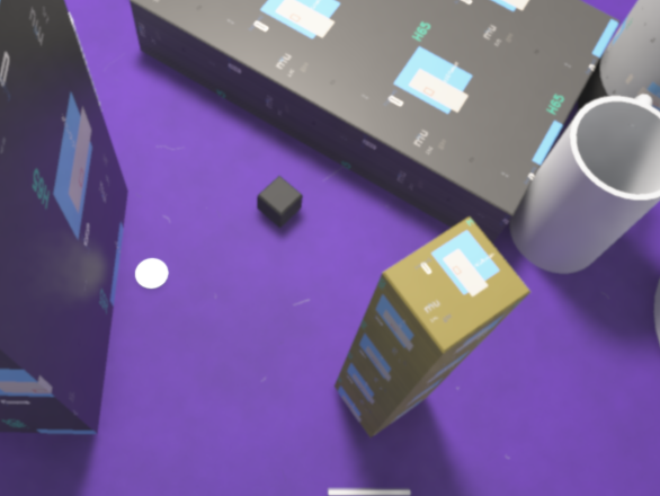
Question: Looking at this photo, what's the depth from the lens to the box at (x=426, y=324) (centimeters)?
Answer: 27.3 centimeters

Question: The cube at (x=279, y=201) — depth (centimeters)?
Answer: 47.6 centimeters

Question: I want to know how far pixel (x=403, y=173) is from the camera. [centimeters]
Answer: 48.1 centimeters

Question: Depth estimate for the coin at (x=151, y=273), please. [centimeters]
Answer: 46.8 centimeters

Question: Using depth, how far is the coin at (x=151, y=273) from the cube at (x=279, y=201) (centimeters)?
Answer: 9.4 centimeters

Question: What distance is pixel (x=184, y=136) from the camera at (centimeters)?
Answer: 51.3 centimeters

